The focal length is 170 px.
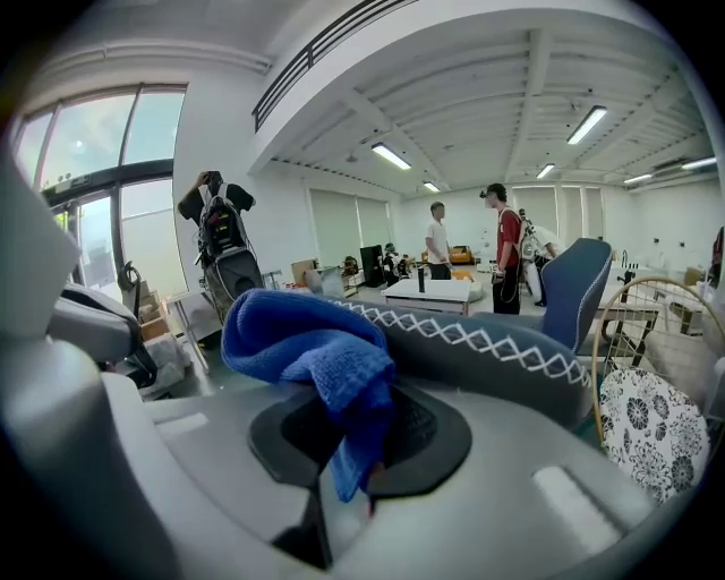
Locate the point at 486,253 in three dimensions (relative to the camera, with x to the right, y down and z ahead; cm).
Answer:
(364.9, -103.2, 456.5)

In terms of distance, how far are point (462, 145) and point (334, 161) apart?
2.56 metres

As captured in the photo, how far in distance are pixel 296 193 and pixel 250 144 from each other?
1219mm

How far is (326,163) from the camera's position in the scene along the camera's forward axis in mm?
3001

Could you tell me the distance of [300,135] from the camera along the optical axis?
1.92 m

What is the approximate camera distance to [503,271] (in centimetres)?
147.4

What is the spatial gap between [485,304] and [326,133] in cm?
359.7

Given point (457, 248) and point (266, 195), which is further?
point (457, 248)

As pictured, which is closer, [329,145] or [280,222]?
[329,145]

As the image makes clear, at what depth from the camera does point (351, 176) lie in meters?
3.88

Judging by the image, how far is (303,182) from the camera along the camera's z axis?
3.07 metres

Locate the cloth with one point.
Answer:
[313,347]

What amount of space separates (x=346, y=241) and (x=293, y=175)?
201.5cm

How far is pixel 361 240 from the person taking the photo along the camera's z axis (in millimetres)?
4865

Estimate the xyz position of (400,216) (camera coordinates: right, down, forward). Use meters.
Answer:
(1.268, -2.631, 6.111)

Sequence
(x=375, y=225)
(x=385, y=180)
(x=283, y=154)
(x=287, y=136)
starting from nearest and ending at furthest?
1. (x=287, y=136)
2. (x=283, y=154)
3. (x=385, y=180)
4. (x=375, y=225)

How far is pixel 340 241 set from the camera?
4204 millimetres

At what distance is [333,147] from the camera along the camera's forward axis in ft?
8.04
